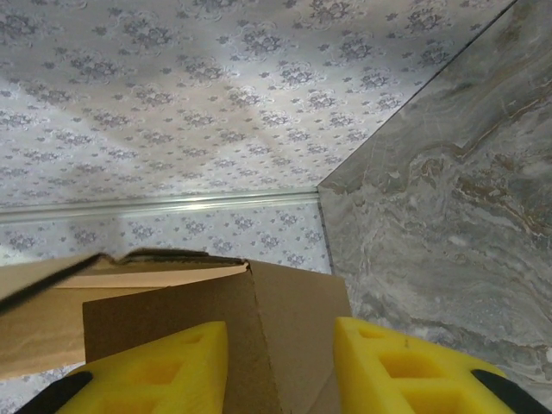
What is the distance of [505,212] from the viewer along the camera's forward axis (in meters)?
0.432

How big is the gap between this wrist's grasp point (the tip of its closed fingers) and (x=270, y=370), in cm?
1.1

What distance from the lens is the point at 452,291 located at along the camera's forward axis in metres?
0.528

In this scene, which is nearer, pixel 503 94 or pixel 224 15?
pixel 224 15

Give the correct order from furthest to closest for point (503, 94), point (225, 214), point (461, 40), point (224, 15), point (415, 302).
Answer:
point (225, 214), point (415, 302), point (461, 40), point (503, 94), point (224, 15)

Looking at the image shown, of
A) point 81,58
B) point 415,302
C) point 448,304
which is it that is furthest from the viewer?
point 415,302

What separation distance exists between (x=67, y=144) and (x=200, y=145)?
8.55 inches

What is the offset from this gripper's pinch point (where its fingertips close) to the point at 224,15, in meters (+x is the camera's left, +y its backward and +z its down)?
(0.058, -0.266, -0.241)

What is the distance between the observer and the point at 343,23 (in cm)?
39.7

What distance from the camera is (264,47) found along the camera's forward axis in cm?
41.5

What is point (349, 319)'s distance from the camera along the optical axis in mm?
88

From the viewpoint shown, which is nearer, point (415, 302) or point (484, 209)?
point (484, 209)

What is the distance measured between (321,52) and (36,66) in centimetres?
34.2

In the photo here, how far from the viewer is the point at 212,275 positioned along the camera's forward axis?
0.325ft

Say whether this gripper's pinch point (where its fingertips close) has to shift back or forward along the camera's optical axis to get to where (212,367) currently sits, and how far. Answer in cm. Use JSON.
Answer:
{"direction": "back", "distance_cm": 1.8}

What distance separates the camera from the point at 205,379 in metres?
0.068

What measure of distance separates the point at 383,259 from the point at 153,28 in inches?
22.54

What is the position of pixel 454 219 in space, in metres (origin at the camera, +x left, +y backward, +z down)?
(-0.272, -0.512, 0.018)

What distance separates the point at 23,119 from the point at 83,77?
13.7cm

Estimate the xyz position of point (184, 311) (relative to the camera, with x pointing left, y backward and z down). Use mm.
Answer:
(30, -108, 34)

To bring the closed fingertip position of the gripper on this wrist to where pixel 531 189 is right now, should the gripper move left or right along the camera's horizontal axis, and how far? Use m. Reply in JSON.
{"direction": "right", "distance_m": 0.304}

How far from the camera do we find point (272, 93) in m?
0.508

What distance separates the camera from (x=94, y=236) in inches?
31.82

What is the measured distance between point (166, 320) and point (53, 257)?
2.701 feet

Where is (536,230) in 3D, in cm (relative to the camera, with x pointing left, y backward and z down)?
(-31.0, -39.9, 2.8)

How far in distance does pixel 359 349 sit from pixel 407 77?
540mm
